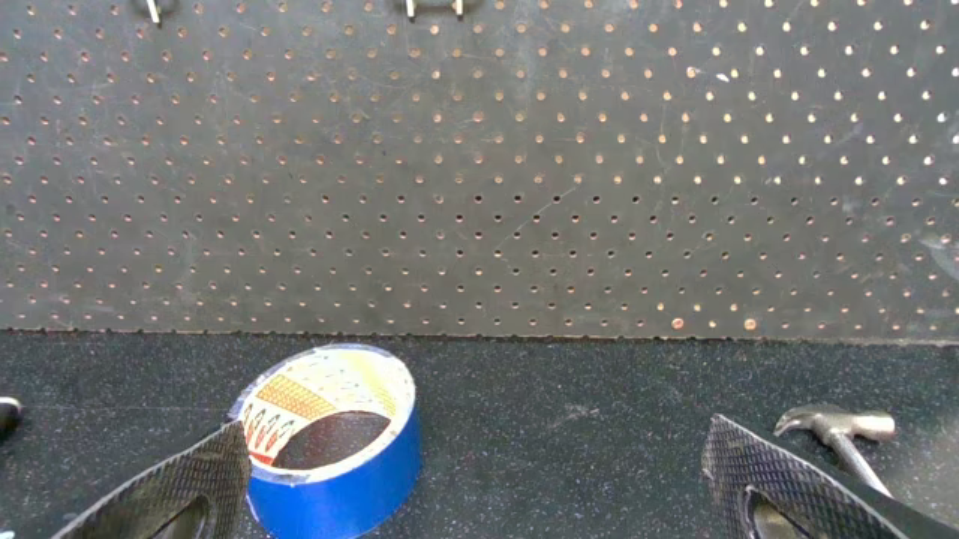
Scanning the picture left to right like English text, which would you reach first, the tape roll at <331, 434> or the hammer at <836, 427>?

The tape roll

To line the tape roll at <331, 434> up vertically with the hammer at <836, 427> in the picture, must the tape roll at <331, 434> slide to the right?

Yes

